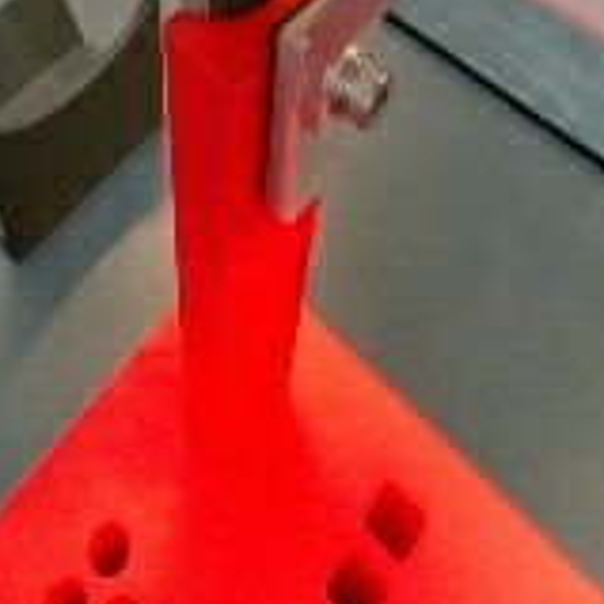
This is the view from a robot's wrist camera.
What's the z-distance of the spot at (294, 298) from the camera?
Maybe 19.6cm.
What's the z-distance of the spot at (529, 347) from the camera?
Maybe 34.0cm.
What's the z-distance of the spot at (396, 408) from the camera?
Maybe 25.5cm.
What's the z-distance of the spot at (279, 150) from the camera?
Maybe 13.0cm.
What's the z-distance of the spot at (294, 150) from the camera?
Maybe 12.6cm.
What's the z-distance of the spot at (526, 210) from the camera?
Maybe 38.2cm.
